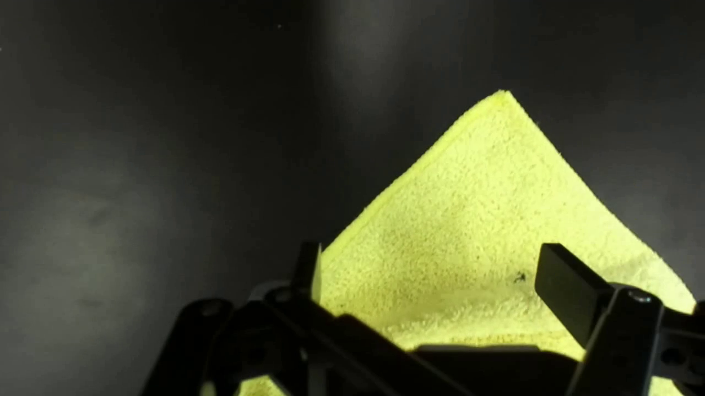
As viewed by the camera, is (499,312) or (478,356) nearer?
(478,356)

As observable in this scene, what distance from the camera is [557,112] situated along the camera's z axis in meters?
0.202

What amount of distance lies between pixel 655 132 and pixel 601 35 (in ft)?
0.181

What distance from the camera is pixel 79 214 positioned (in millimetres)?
210

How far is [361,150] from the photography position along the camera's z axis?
0.675 feet

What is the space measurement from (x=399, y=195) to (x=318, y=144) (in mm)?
49

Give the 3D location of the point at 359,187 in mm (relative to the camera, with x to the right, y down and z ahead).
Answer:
(3, -6, 206)

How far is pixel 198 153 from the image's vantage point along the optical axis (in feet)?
0.683

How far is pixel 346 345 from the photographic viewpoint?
8.7cm

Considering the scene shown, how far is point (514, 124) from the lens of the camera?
20.1 cm

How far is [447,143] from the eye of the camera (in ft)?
0.666

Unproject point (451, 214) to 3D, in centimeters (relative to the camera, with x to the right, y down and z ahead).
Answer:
(4.9, 0.7, 20.1)

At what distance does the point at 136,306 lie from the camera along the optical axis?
0.210 meters

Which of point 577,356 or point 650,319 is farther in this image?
point 577,356

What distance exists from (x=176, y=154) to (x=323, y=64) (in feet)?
0.291

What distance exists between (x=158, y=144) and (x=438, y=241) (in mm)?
151

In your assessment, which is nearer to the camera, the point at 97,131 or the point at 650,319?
the point at 650,319

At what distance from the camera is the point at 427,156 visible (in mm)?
203

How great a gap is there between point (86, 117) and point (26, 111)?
0.105ft

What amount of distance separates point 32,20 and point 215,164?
4.76 inches

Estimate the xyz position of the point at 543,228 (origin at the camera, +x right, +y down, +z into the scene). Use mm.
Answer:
(94, 14, 201)
